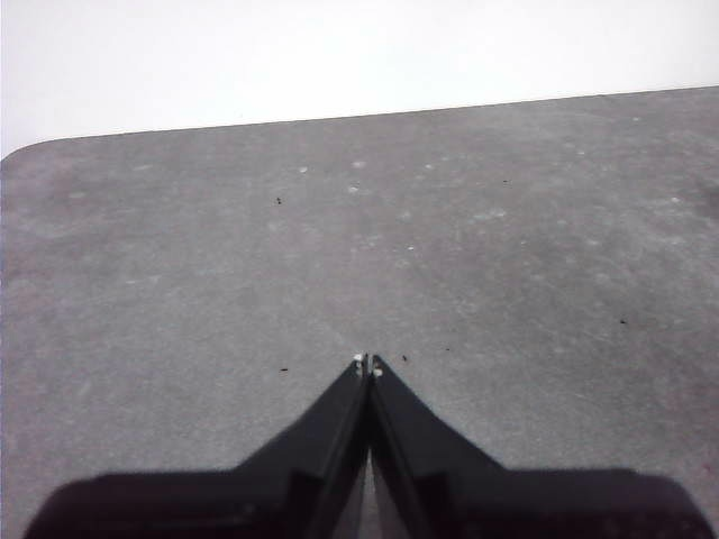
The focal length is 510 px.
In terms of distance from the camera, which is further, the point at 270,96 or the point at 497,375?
the point at 270,96

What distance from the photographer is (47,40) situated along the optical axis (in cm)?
64.0

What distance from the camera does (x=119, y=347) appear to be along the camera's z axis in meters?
0.333

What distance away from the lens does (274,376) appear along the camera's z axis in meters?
0.304

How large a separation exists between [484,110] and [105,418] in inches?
26.12

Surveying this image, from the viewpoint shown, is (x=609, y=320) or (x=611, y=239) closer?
(x=609, y=320)

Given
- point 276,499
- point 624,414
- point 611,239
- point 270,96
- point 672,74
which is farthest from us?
point 672,74

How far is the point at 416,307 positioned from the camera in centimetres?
35.7

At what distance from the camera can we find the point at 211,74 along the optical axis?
2.285 feet

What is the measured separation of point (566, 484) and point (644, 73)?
91.9 cm

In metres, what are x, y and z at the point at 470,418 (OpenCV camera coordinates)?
(0.055, 0.079, 0.273)

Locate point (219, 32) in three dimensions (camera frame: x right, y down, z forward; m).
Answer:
(-0.193, -0.311, 0.669)

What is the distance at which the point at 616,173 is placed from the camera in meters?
0.549

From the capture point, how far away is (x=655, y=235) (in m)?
0.433

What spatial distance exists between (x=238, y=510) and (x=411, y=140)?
2.113ft

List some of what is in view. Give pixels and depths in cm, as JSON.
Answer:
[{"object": "white wall", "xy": [338, 49], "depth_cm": 70.7}, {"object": "dark grey table", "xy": [360, 247], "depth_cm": 43.1}]

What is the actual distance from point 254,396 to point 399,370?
0.086 metres

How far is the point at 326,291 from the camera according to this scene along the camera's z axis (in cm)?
37.7
